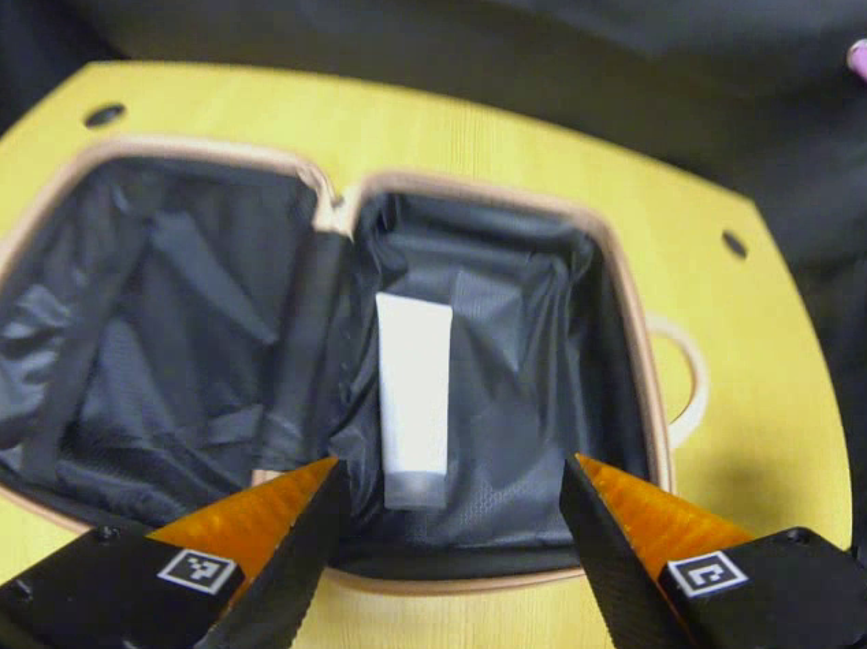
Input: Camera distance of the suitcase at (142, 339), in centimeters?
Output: 19.8cm.
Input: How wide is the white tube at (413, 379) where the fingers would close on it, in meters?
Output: 0.044m.
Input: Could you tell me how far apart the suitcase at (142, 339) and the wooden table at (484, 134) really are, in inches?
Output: 16.6in.
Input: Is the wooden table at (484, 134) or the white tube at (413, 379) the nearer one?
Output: The white tube.
